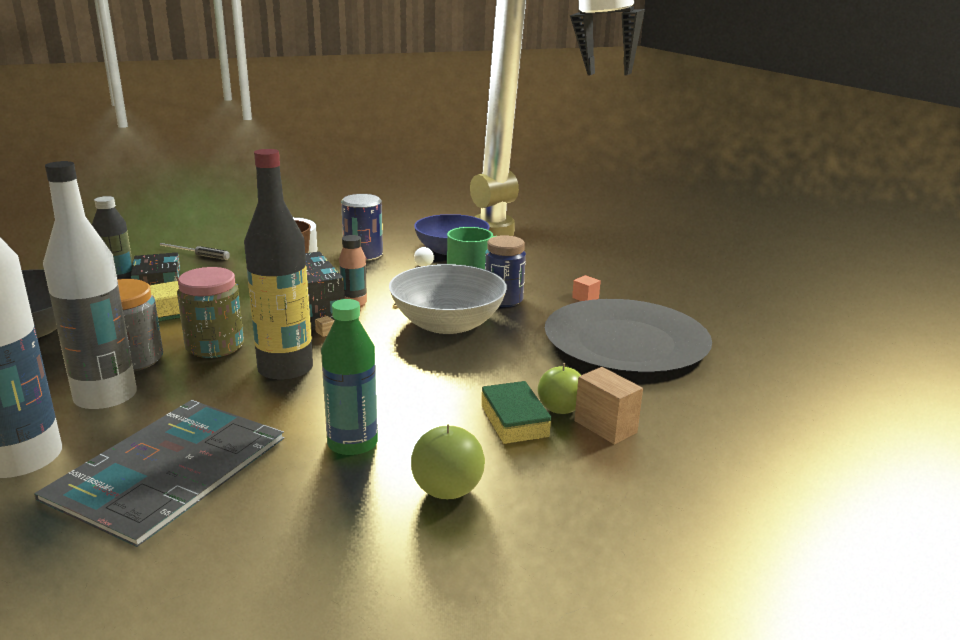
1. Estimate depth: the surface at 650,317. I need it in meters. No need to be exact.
1.3 m
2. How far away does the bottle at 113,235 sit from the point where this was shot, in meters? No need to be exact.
1.3 m
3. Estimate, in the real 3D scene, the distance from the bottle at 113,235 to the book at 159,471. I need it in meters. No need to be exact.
0.6 m
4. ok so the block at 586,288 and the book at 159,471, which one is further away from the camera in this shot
The block
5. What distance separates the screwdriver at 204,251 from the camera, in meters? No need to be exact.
1.5 m
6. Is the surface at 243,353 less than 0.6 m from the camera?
No
